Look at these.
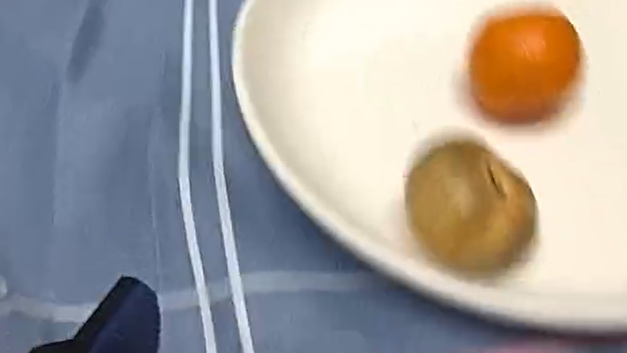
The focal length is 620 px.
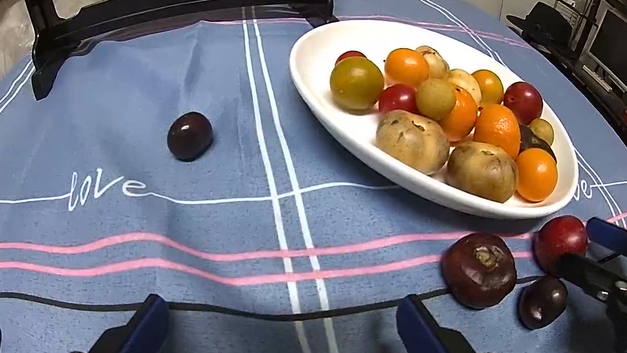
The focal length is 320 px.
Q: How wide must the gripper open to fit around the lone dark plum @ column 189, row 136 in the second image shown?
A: 3.1 centimeters
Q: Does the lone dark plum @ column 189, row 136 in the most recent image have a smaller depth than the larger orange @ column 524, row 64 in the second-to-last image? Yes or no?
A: yes
